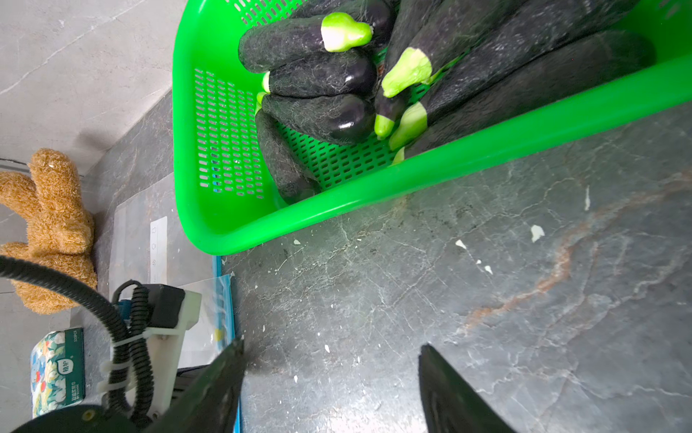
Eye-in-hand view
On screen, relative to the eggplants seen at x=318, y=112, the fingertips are lower.
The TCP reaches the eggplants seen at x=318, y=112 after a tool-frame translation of 2 centimetres to the left, 7 centimetres up and 17 centimetres forward.
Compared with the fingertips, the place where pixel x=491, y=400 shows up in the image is lower.
